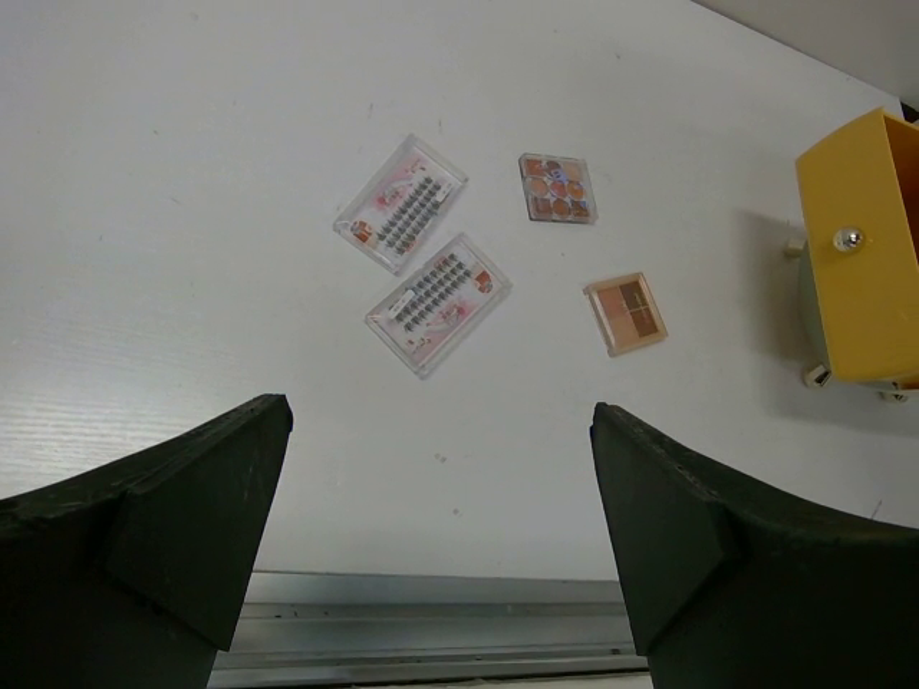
* **fingertips to the square peach palette located at (629, 322) (inches):** 16.1
* **fingertip approach offset of the long eyeshadow palette located at (454, 290) (inches):** 9.9
